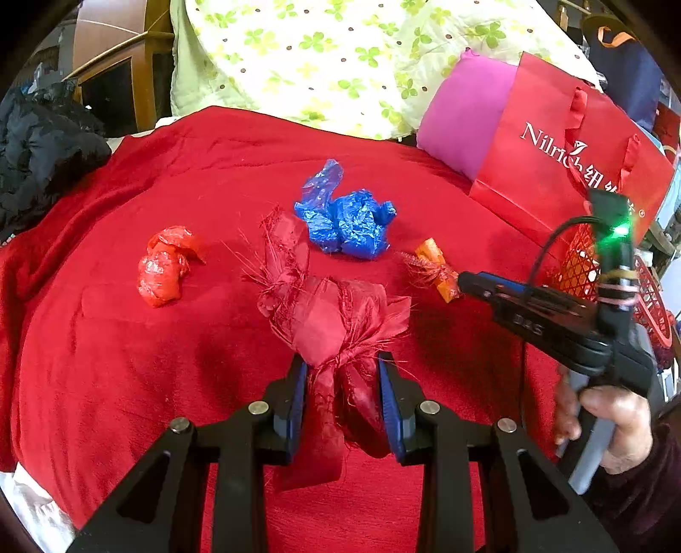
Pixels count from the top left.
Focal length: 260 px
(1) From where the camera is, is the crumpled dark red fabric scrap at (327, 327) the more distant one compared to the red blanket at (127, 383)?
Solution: no
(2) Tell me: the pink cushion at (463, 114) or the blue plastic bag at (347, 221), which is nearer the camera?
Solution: blue plastic bag
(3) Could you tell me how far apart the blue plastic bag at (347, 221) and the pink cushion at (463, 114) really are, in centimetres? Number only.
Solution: 48.7
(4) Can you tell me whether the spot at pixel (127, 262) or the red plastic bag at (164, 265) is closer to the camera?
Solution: red plastic bag at (164, 265)
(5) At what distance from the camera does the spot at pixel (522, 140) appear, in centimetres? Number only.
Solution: 30.5
